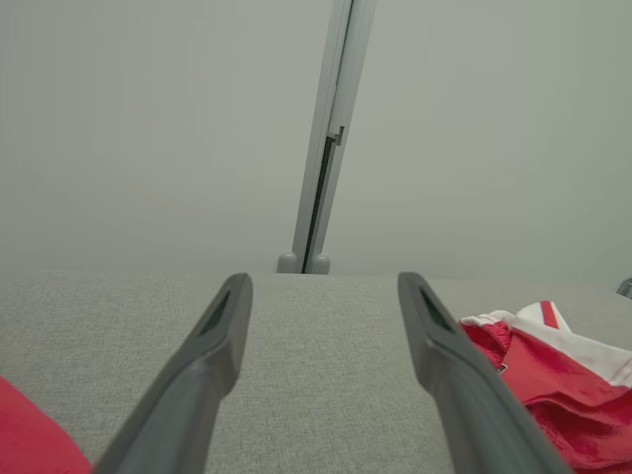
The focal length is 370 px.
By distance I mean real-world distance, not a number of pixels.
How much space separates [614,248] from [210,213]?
1066 mm

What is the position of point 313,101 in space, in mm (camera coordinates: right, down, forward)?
(-5, -235, 653)

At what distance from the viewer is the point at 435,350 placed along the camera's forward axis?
0.075 m

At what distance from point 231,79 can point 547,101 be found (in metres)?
0.626

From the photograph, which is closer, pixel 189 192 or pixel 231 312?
pixel 231 312

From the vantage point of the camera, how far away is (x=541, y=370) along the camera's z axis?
24.5cm

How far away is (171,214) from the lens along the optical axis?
0.682m

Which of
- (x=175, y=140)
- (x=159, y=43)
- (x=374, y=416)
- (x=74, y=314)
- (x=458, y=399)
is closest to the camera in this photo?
(x=458, y=399)

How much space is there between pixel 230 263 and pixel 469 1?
0.644 metres

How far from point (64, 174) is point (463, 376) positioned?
28.07 inches

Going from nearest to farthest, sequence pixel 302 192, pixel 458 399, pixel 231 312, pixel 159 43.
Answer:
1. pixel 458 399
2. pixel 231 312
3. pixel 159 43
4. pixel 302 192

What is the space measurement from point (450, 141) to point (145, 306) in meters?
0.637

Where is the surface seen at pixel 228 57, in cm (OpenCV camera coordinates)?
(-13.7, -28.2, 59.7)

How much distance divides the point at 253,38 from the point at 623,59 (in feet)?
2.473

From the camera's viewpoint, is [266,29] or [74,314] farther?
[266,29]

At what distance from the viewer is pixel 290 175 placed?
27.61 inches

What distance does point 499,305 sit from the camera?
17.17 inches

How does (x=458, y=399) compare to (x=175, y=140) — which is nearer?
(x=458, y=399)

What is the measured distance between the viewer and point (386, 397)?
259 millimetres

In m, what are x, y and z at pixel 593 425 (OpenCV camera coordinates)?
(0.165, 0.112, 0.202)

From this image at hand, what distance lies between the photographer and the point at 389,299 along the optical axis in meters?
0.410

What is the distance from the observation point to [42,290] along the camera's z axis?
1.099 ft

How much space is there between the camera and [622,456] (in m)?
0.199
